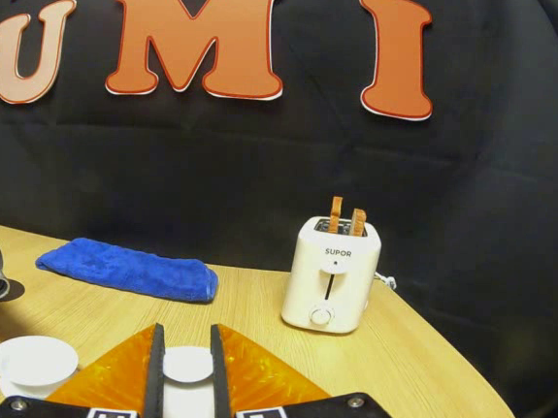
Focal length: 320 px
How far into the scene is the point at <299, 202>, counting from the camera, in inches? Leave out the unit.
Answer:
22.7
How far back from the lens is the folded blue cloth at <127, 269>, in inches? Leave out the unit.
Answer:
19.9
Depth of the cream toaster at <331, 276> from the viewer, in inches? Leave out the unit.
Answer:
15.2
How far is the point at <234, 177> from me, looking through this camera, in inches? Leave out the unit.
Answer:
22.1
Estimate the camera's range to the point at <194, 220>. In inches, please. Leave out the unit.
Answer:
23.2
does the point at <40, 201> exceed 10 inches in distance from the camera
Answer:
yes
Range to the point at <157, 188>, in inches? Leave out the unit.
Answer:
22.4
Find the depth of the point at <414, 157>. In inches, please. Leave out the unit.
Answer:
20.8
